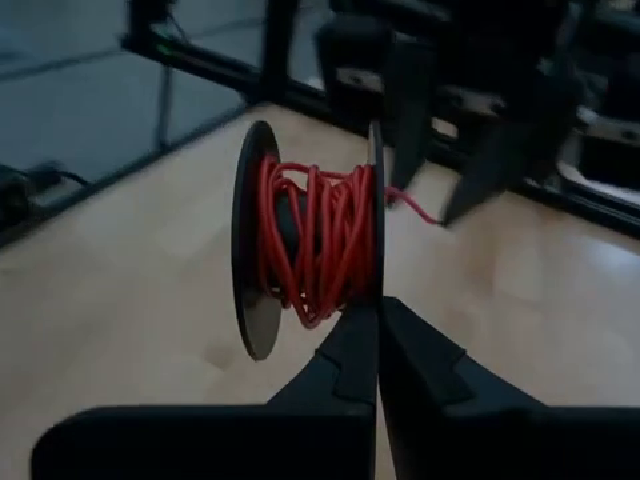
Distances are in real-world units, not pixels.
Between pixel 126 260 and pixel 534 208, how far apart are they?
1.600ft

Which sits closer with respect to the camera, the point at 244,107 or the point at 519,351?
the point at 519,351

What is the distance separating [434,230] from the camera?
1.545 feet

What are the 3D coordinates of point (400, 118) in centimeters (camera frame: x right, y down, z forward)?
(3.9, -6.0, 21.0)

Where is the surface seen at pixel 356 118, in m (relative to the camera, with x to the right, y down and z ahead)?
(0.024, -0.078, 0.275)

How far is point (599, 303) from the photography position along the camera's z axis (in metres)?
0.427

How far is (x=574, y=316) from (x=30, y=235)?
484mm

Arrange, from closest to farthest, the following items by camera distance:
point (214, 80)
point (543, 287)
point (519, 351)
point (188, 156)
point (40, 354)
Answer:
1. point (40, 354)
2. point (519, 351)
3. point (543, 287)
4. point (188, 156)
5. point (214, 80)

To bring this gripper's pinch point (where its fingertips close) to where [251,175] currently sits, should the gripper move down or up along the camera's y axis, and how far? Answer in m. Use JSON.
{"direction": "up", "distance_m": 0.036}

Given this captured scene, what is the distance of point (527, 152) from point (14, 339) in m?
0.317

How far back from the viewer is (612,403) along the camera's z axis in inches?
12.93

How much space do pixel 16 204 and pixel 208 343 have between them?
0.187 meters

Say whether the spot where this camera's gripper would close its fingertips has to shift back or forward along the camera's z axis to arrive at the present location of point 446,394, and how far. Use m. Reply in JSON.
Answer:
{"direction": "back", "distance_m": 0.050}

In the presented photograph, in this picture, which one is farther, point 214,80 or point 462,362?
point 214,80

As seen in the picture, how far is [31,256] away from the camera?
33.2 cm

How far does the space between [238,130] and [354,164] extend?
157 mm

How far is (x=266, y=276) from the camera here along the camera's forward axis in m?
0.118

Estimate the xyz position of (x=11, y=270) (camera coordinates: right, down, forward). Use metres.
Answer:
(-0.224, 0.022, 0.318)

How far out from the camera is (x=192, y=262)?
360mm

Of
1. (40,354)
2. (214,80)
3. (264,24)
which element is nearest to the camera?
(40,354)

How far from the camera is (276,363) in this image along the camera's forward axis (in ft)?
0.985

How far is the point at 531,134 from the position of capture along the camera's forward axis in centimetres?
19.3

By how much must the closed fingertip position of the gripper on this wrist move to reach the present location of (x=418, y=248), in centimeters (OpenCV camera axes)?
(8.6, -1.0, 33.0)

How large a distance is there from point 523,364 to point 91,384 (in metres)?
0.313

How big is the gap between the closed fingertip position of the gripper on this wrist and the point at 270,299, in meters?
0.035

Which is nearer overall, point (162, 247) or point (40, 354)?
point (40, 354)

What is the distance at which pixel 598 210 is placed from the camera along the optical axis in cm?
55.8
